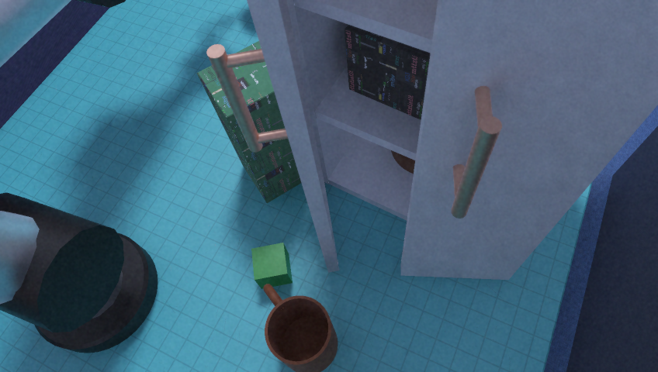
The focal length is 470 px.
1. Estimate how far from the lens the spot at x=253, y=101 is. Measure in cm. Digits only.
46.8
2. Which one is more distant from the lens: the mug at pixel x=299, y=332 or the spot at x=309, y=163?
mug at pixel x=299, y=332
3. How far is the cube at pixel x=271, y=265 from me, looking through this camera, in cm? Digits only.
55.1
